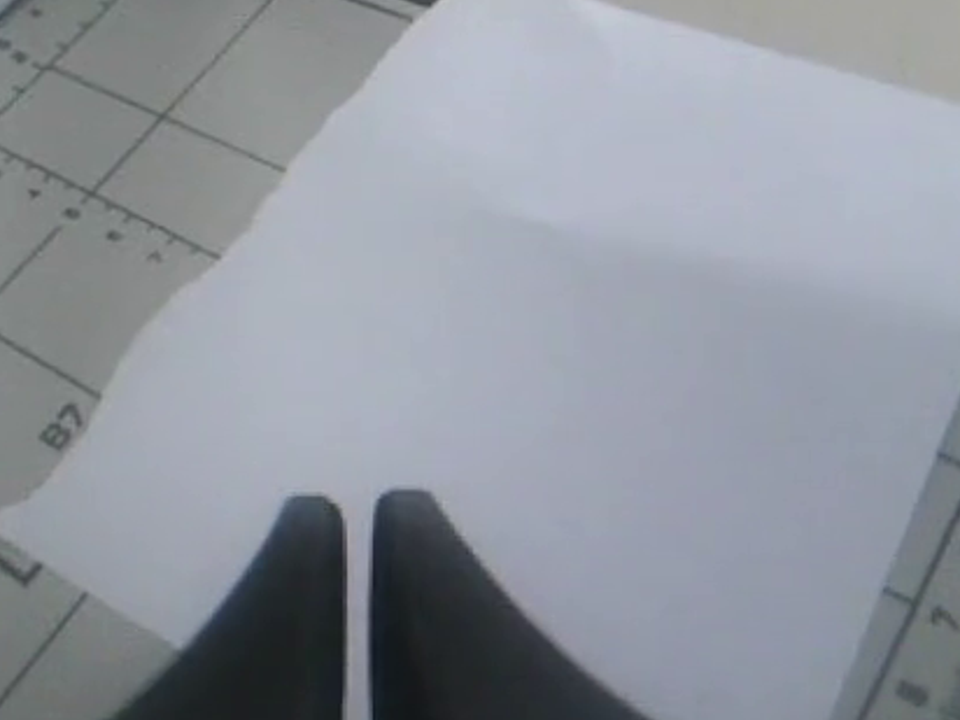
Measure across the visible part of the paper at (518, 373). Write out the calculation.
Physical span ≈ 10.6 cm
Edge pixels: (223, 257), (906, 527)
Span in pixels = √((906 - 223)² + (527 - 257)²) = 734 px
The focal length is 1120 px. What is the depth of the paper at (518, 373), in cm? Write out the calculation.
Distance from the camera = focal length · physical span / span in pixels = 1120 · 10.6 / 734 = 16.2 cm
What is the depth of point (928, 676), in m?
0.13
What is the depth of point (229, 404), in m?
0.17
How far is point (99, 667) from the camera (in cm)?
15.1
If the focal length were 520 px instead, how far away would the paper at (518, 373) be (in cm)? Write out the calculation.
Distance from the camera = focal length · physical span / span in pixels = 520 · 10.6 / 734 = 7.5 cm
